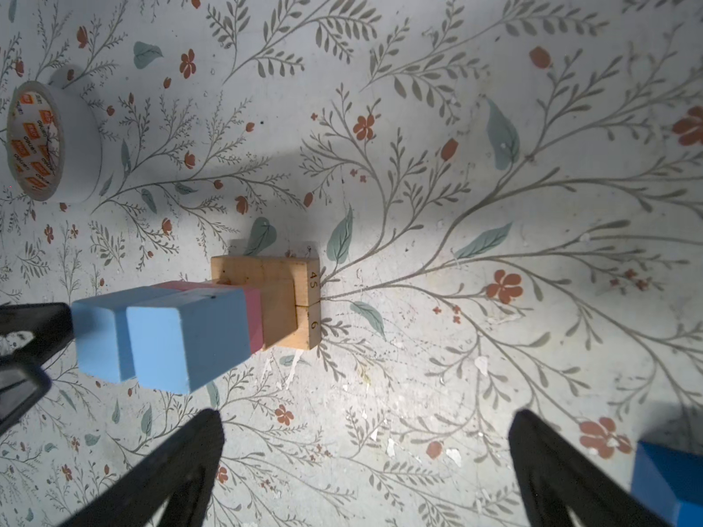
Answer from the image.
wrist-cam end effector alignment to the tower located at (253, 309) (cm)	left by 5.2, up by 0.4
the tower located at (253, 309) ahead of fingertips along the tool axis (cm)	5.3
